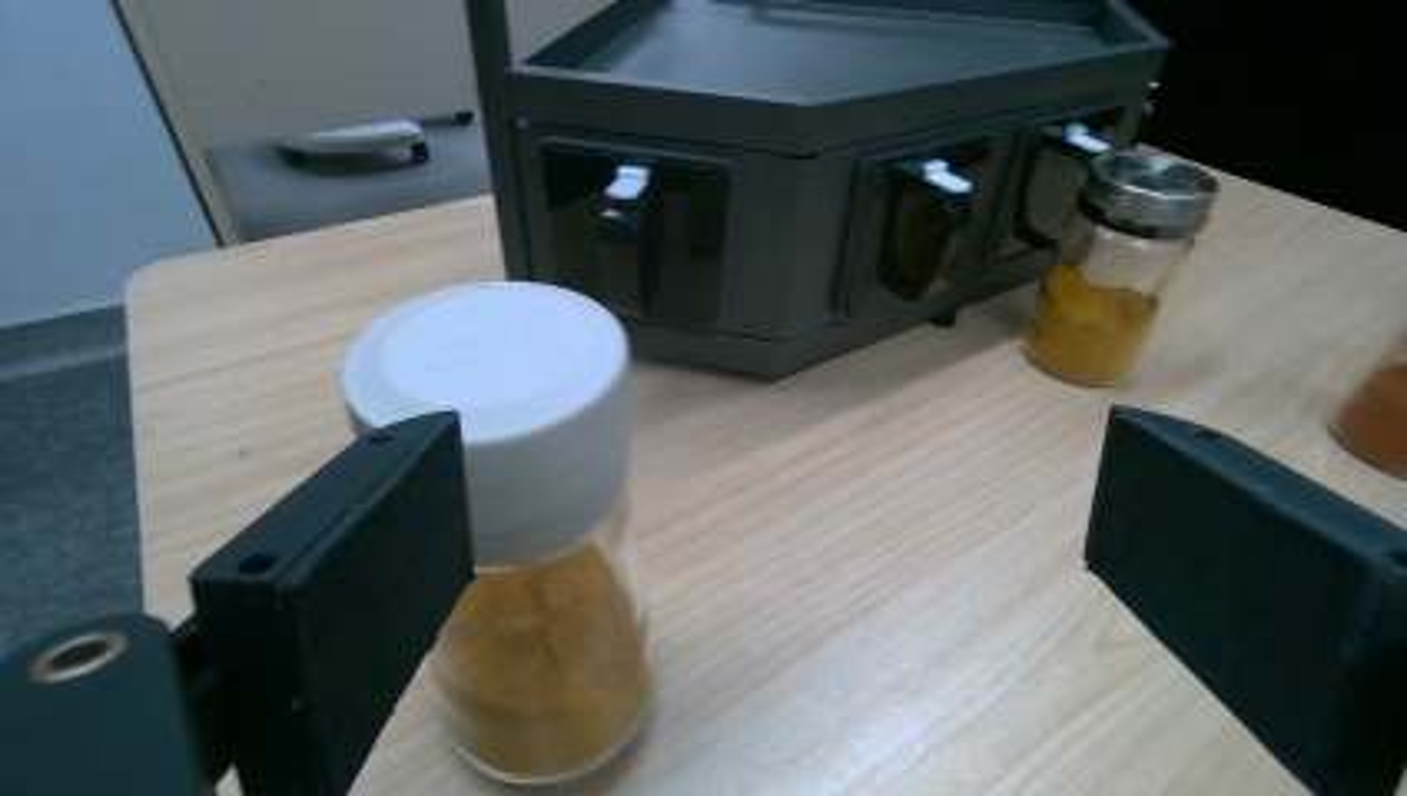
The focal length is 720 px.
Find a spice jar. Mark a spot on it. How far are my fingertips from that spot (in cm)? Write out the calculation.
Where the fingertips would meet: pixel (765, 447), depth: about 11.4 cm
Spice jar: pixel (1136, 223), depth: about 32.9 cm
Forward = object depth - fingertip depth = 32.9 - 11.4 = 21.5 cm
Right of the fingertips: about 18.9 cm
Down from the fingertips: about -8.8 cm
Total distance = sqrt(forward^2 + right^2 + down^2) = sqrt(21.5^2 + 18.9^2 + (-8.8)^2) = 29.9 cm
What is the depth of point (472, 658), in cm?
17.4
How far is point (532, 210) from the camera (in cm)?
32.2
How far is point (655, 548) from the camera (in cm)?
29.4
